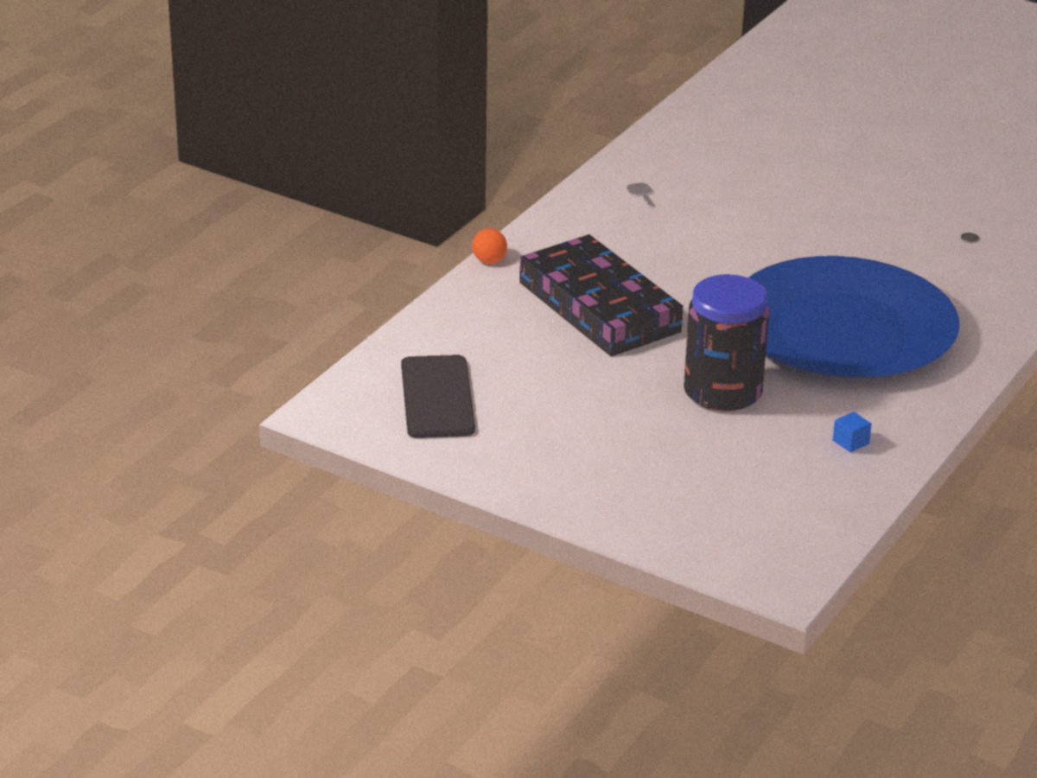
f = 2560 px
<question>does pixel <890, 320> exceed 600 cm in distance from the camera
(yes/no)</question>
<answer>No</answer>
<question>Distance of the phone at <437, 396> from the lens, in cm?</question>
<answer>The phone at <437, 396> sits 265 cm from the camera.</answer>
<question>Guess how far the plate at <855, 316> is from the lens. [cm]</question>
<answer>The range from the camera to the plate at <855, 316> is 280 cm.</answer>
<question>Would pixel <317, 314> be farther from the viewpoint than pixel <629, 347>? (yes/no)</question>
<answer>Yes</answer>
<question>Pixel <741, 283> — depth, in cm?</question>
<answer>Pixel <741, 283> appears at a camera distance of 262 cm.</answer>
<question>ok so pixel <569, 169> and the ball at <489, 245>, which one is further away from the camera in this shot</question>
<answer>Between pixel <569, 169> and the ball at <489, 245>, the more distant from the lens is pixel <569, 169>.</answer>
